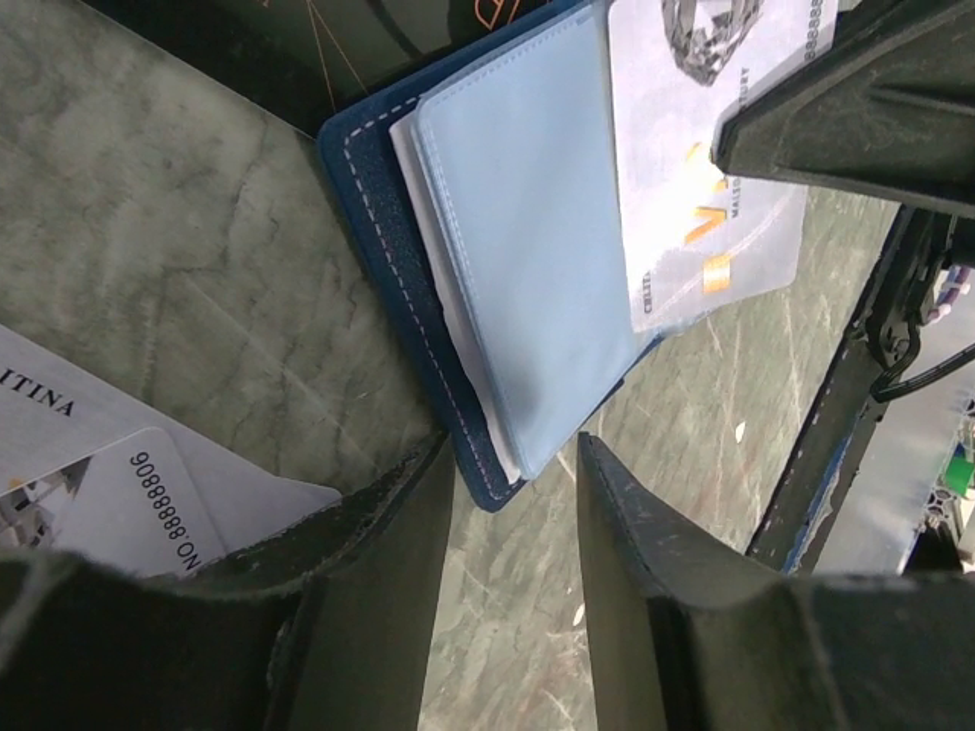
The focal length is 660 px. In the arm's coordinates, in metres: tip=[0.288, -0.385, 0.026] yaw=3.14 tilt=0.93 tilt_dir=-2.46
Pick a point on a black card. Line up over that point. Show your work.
Black card: at (305, 54)
Going straight down, the gripper lands at: (497, 439)
Error right in the picture ≈ -0.036 m
Error up in the picture ≈ 0.078 m
Picture right, in the arm's axes = (cos(yaw), sin(yaw)) = (cos(3.14), sin(3.14)) = (-1.000, 0.002)
Picture up, in the arm's axes = (-sin(yaw), cos(yaw)) = (-0.002, -1.000)
Move = error right · picture right + error up · picture up = -0.036 · (-1.000, 0.002) + 0.078 · (-0.002, -1.000) = (0.036, -0.078) m
Goal = tip + move = (0.288, -0.385) + (0.036, -0.078) = (0.324, -0.463) m
Distance to move = √(0.036² + (-0.078)²) = 0.086 m
Already lined up (within 0.02 m)? 0.086 ≥ 0.02, so no
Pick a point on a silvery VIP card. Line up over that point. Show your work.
Silvery VIP card: at (5, 411)
Going straight down, the gripper lands at: (497, 439)
Error right in the picture ≈ -0.085 m
Error up in the picture ≈ 0.031 m
Picture right, in the arm's axes = (cos(yaw), sin(yaw)) = (cos(3.14), sin(3.14)) = (-1.000, 0.002)
Picture up, in the arm's axes = (-sin(yaw), cos(yaw)) = (-0.002, -1.000)
Move = error right · picture right + error up · picture up = -0.085 · (-1.000, 0.002) + 0.031 · (-0.002, -1.000) = (0.085, -0.031) m
Goal = tip + move = (0.288, -0.385) + (0.085, -0.031) = (0.373, -0.416) m
Distance to move = √(0.085² + (-0.031)²) = 0.090 m
Already lined up (within 0.02 m)? 0.090 ≥ 0.02, so no
